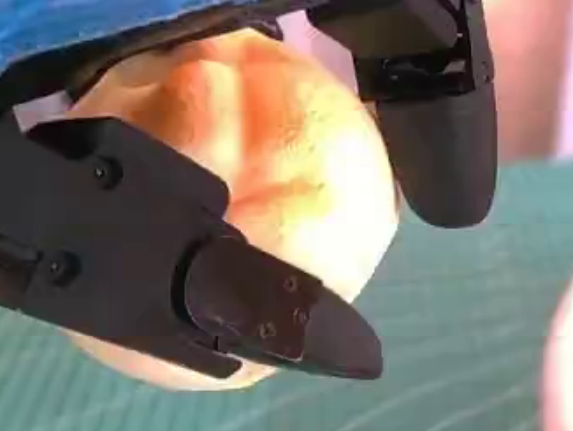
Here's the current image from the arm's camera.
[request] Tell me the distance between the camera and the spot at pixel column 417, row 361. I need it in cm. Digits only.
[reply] 30.2
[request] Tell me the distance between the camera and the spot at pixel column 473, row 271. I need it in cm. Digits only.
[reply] 34.4
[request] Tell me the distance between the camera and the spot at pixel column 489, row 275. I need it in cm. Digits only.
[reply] 34.2
